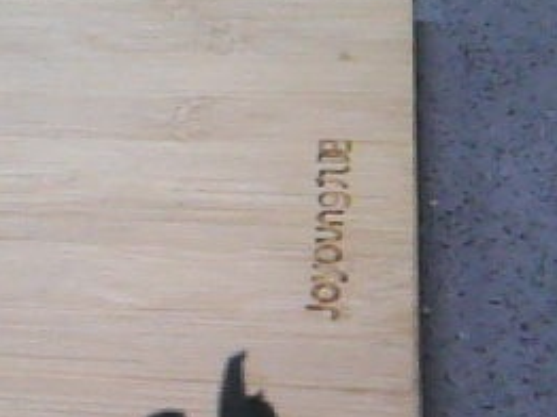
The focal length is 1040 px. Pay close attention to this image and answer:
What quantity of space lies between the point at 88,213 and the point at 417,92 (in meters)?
0.13

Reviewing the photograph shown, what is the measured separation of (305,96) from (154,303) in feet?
0.31

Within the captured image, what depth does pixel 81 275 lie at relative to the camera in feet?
0.93

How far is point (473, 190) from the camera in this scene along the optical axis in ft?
1.07

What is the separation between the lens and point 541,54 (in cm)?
37.5

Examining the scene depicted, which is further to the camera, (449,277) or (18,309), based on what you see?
(449,277)

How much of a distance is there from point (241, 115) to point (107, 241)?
2.56 inches

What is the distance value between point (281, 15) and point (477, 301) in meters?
0.13

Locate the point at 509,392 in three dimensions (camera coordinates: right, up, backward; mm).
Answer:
(58, -47, -273)

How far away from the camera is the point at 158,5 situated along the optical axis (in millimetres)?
374

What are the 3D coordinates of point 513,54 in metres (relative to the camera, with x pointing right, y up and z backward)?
(0.082, 0.054, -0.375)

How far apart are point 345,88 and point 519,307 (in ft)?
0.30

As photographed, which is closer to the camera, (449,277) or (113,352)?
(113,352)

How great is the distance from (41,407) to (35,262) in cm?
4.9

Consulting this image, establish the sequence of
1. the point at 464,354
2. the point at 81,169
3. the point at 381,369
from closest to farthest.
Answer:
the point at 381,369 < the point at 464,354 < the point at 81,169

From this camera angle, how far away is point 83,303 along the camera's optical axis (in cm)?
27.5

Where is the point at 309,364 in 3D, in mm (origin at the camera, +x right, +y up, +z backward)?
(7, -38, -260)

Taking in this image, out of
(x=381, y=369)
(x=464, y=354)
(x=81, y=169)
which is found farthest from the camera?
(x=81, y=169)

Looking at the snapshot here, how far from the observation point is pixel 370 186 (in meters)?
0.30

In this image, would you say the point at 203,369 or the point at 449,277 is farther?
the point at 449,277

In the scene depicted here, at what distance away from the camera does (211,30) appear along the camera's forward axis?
36.2cm

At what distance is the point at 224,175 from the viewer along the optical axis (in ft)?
1.02

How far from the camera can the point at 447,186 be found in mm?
328
